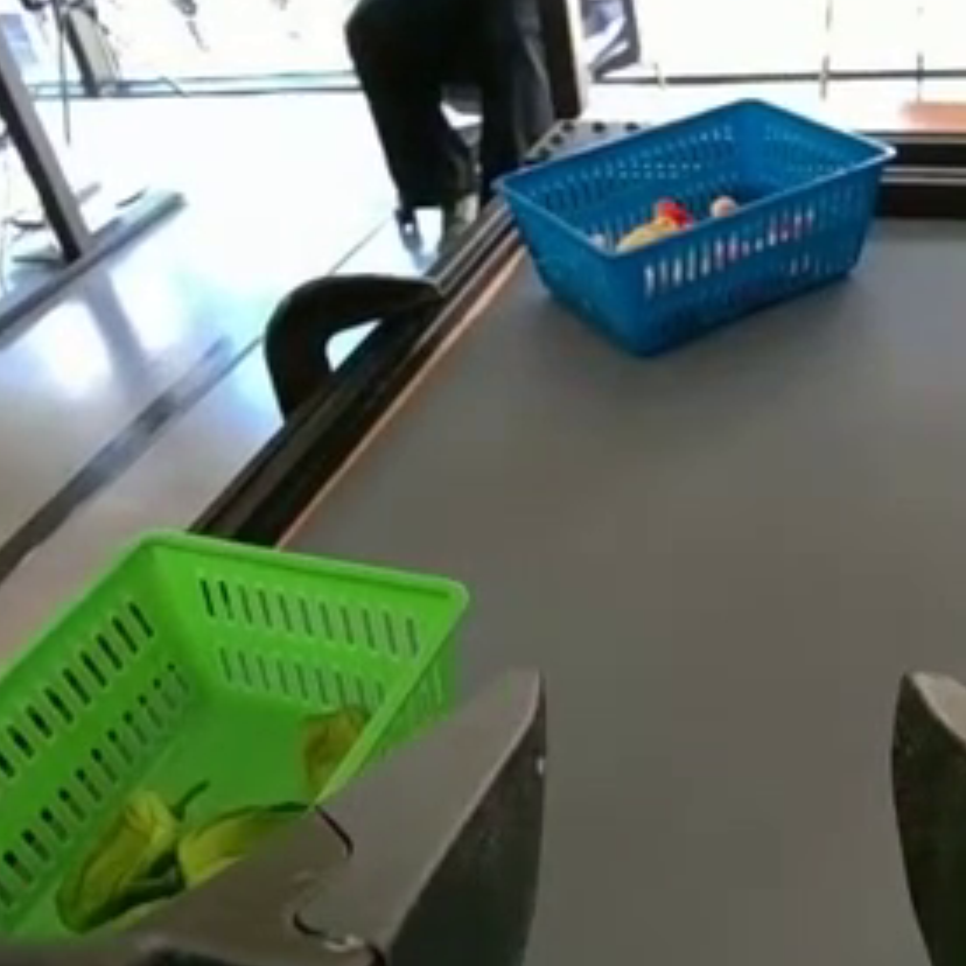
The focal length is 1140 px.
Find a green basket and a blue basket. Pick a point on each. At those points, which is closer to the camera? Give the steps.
Green basket: at (222, 638), depth ≈ 34.7 cm
Blue basket: at (750, 155), depth ≈ 58.7 cm
Comparison: 34.7 < 58.7
Closer to the camera: green basket
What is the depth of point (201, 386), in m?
2.351
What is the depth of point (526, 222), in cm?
52.5
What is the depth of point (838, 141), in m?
0.535
